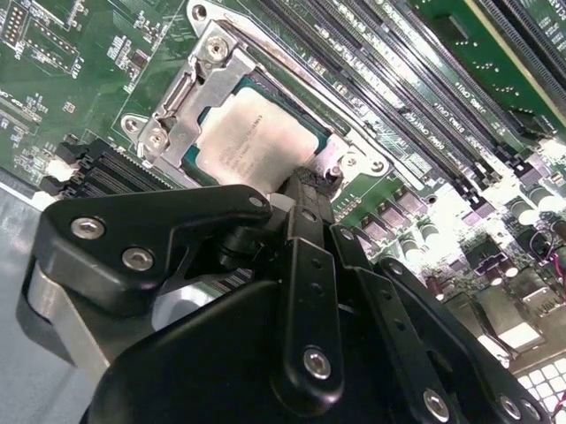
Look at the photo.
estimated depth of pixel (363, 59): 5.2 in
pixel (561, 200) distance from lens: 6.2 in
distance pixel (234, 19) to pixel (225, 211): 3.0 in
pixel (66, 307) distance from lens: 2.6 in
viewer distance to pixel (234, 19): 5.0 in
